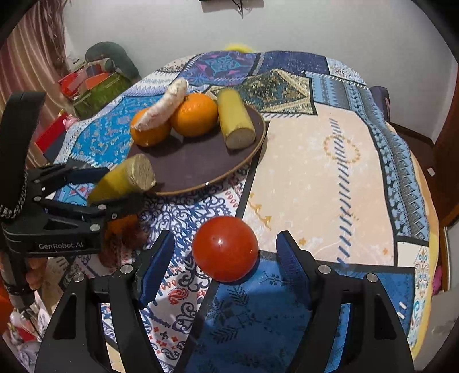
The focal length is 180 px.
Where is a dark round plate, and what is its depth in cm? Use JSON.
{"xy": [184, 163], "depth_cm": 20.9}
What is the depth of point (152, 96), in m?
0.388
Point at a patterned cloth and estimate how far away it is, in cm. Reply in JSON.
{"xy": [352, 200], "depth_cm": 14.7}
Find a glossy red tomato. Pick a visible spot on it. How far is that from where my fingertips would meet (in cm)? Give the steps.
Where the fingertips would meet: at (225, 239), depth ≈ 12.9 cm
Glossy red tomato: at (225, 244), depth ≈ 10.9 cm
Forward = object depth - fingertip depth = 10.9 - 12.9 = -2.0 cm
Right of the fingertips ≈ 0.0 cm
Down from the fingertips ≈ -0.3 cm
Straight-line distance = sqrt(forward^2 + right^2 + down^2) = sqrt((-2.0)^2 + 0.0^2 + (-0.3)^2) = 2.0 cm
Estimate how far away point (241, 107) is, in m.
0.199
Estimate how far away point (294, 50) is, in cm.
85.5
